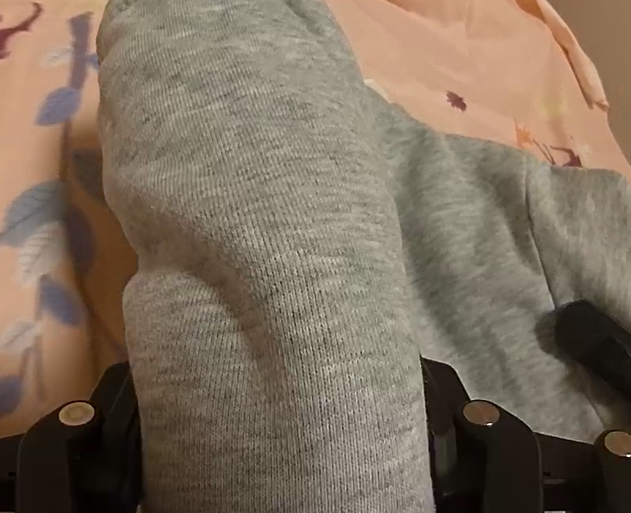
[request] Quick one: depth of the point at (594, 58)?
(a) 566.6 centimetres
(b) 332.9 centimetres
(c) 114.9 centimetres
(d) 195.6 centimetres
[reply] c
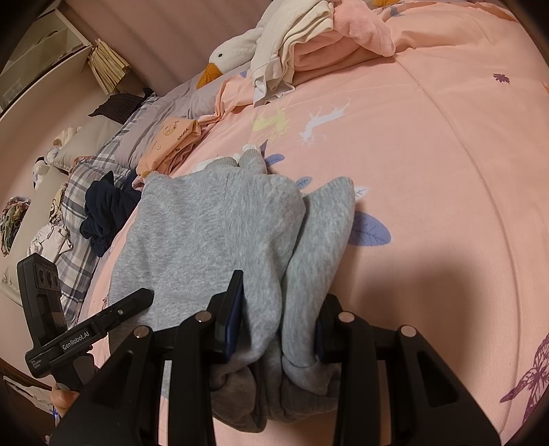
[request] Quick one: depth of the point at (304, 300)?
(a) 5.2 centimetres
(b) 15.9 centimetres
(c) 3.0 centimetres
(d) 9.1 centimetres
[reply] d
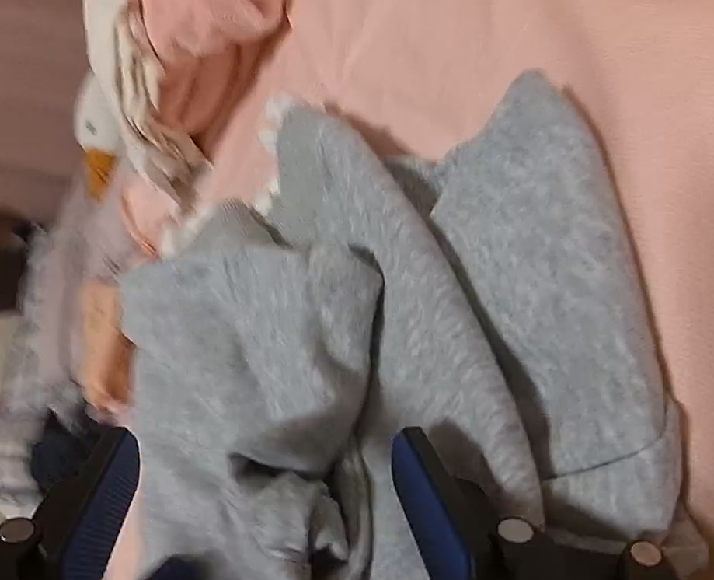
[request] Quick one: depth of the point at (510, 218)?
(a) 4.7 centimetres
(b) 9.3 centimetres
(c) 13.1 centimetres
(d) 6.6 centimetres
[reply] c
